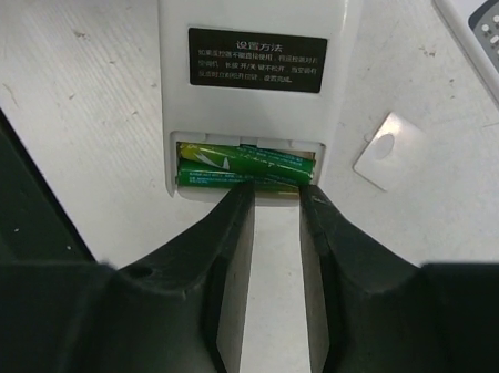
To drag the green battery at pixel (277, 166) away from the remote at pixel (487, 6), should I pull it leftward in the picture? yes
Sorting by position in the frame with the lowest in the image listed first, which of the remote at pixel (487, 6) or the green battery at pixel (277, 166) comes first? the green battery
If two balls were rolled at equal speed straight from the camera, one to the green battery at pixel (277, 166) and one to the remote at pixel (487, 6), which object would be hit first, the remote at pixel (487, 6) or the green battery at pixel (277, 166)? the green battery
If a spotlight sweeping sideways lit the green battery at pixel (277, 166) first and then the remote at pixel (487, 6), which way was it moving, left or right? right
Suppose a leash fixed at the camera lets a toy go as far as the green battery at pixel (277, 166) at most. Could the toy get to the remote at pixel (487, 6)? no
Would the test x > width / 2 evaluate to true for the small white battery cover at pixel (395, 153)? yes
